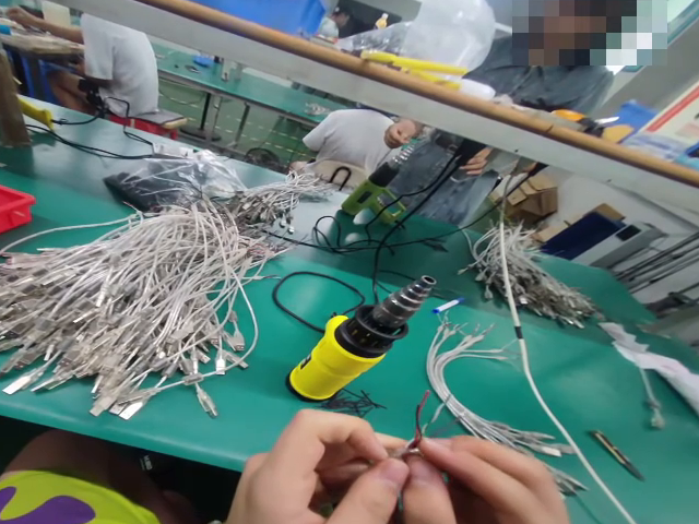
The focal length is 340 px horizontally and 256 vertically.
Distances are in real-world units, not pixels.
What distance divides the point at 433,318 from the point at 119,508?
28.83 inches

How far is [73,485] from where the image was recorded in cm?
33.4

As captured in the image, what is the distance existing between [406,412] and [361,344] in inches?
9.65

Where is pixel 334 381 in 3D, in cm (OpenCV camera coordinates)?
(-1.7, 20.4, 42.5)

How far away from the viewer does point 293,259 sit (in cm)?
82.1

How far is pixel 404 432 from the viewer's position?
1.601 ft

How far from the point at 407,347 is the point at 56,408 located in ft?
1.963

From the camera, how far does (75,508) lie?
299 mm

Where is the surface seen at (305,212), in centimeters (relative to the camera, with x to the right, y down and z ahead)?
(-14.0, -19.6, 110.0)

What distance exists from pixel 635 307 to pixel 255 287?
4.767ft

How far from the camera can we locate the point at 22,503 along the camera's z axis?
0.284m

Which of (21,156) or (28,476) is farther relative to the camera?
(21,156)

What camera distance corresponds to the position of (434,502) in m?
0.149

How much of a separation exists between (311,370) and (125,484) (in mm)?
460

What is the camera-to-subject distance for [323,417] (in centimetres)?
15.1

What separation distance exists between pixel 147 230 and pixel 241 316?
244 mm

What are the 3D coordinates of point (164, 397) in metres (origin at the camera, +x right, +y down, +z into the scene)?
(-0.233, 0.229, 0.371)

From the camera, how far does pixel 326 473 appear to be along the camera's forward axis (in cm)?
16.5

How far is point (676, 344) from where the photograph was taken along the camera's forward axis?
123.6 cm
